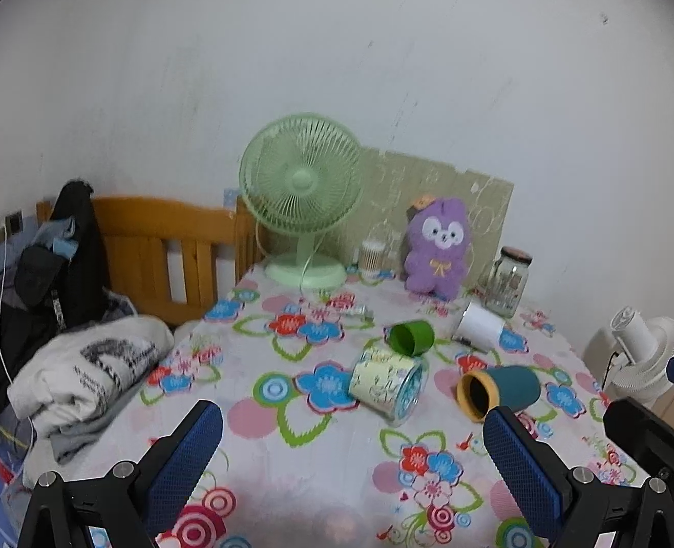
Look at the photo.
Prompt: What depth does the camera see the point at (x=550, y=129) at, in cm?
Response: 58.0 cm or so.

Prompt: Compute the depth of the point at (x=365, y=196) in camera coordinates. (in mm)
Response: Somewhere near 709 mm.

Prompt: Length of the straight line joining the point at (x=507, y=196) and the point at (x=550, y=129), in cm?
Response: It's about 22.0 cm.

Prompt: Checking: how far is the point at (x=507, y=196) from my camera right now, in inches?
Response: Around 25.9 in.

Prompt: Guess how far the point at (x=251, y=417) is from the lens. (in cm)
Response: Somewhere near 30.3 cm.

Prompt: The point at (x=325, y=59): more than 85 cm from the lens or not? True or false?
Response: false

